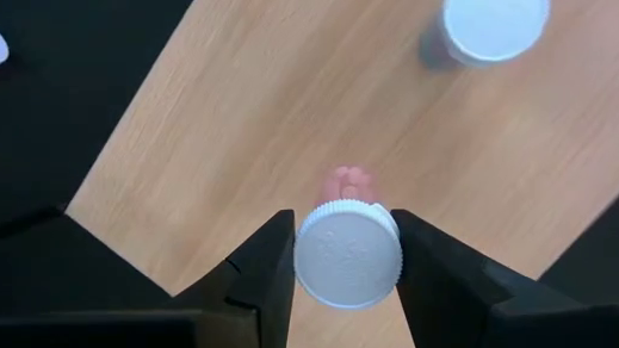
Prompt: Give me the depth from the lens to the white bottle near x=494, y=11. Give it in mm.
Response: 99 millimeters

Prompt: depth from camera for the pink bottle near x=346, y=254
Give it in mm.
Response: 91 millimeters

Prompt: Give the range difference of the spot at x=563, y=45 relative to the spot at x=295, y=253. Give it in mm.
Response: 60 millimeters

